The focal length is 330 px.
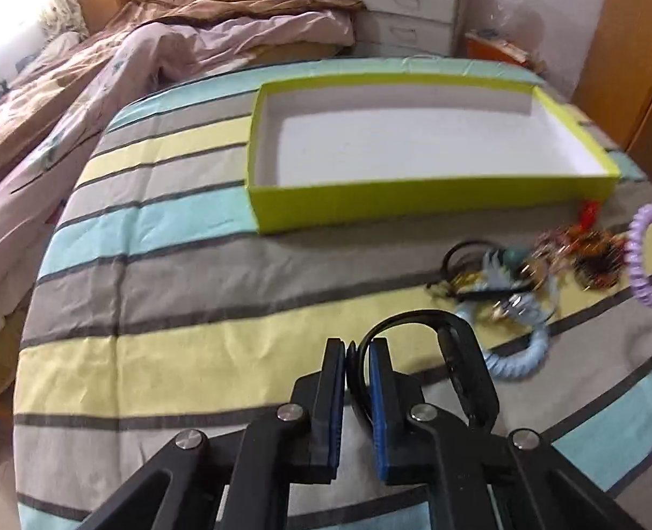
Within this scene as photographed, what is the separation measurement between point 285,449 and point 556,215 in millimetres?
233

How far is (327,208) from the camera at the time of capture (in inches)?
7.19

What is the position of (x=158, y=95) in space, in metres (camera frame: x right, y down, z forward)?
(-0.210, -0.204, 0.327)

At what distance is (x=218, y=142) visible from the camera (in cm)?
26.0

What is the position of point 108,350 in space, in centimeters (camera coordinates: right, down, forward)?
(-12.1, 4.6, 14.9)

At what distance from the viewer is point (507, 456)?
2.27 inches

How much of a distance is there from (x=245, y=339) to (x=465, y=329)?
0.334 feet

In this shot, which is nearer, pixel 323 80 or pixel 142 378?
pixel 142 378

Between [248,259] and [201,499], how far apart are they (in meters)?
0.14

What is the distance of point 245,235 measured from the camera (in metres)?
0.19

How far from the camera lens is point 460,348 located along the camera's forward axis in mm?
120

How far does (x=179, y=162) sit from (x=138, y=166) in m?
0.04

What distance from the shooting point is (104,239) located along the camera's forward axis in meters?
0.20

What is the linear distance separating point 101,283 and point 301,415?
17.1 cm

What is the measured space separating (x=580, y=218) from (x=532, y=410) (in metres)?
0.15

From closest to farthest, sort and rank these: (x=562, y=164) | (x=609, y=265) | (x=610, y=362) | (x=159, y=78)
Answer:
(x=610, y=362) < (x=609, y=265) < (x=562, y=164) < (x=159, y=78)

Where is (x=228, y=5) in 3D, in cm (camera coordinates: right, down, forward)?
(-32.3, -78.6, 74.4)

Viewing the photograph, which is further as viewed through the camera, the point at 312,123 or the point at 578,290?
the point at 312,123

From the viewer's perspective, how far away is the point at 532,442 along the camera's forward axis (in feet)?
0.18

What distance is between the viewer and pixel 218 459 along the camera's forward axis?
66mm

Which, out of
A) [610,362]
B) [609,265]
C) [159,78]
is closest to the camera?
[610,362]

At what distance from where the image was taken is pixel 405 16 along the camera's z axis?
36.44 inches
